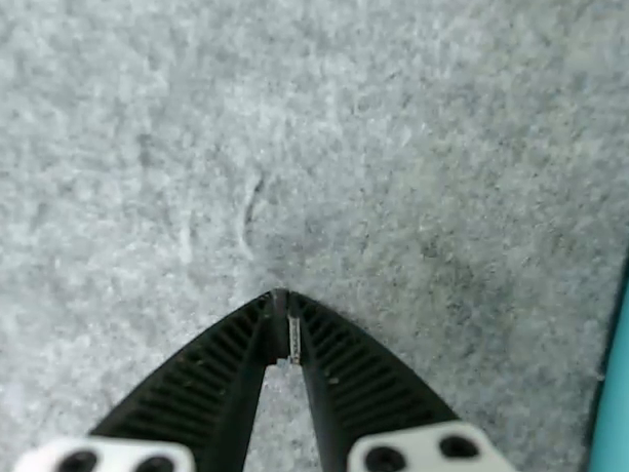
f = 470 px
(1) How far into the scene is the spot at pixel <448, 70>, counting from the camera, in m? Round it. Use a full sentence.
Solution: The spot at pixel <448, 70> sits 0.11 m from the camera.
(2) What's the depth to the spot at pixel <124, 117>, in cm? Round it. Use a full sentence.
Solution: The z-distance from the camera to the spot at pixel <124, 117> is 11 cm.
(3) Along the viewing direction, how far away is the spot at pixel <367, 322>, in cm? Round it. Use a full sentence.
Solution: From the viewpoint of this photo, the spot at pixel <367, 322> is 13 cm away.
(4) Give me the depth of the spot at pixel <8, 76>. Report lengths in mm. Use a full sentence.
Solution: Looking through the camera, the spot at pixel <8, 76> is about 106 mm away.
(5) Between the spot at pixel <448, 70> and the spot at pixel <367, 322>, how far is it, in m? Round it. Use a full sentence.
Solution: Taking depth into account, the spot at pixel <367, 322> and the spot at pixel <448, 70> are 0.07 m apart.
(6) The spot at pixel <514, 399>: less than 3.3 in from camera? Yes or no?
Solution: No
